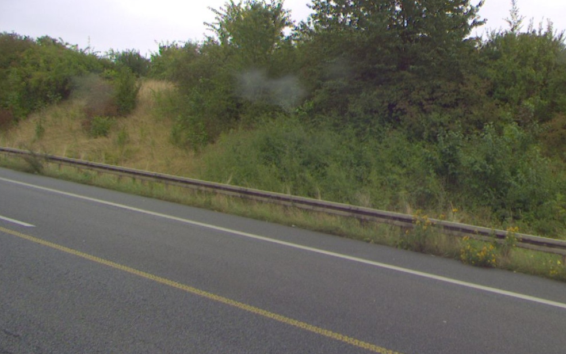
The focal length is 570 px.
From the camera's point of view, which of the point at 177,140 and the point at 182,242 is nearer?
the point at 182,242

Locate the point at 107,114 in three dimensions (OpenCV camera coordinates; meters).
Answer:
(-9.29, -3.22, 32.80)

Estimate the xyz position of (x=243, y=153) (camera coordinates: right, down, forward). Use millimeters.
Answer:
(-1523, -888, 23104)

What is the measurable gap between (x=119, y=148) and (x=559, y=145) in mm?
20837

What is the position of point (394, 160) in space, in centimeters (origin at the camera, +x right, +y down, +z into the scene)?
(394, -56, 1980)

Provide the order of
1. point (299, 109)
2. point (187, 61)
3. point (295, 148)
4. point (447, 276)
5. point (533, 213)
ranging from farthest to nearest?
point (187, 61) > point (299, 109) > point (295, 148) > point (533, 213) > point (447, 276)

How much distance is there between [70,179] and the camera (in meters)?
22.6

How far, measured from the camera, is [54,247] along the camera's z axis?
8372 millimetres

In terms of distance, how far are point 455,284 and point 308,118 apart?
14.8m

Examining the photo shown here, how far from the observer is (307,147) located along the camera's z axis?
20589 millimetres

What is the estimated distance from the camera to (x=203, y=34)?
3823 centimetres

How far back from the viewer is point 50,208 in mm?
13131

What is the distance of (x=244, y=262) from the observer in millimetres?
8931

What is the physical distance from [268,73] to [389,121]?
7.65 m

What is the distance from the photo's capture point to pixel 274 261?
9245 millimetres

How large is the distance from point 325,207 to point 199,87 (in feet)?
47.1

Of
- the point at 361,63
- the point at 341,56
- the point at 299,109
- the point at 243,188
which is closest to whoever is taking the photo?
the point at 243,188

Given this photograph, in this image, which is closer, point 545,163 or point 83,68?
point 545,163

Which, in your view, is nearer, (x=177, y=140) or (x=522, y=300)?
(x=522, y=300)

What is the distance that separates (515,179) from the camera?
1621cm

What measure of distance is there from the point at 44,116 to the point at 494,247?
111 ft

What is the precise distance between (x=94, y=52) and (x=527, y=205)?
34418 millimetres

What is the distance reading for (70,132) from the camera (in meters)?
33.8
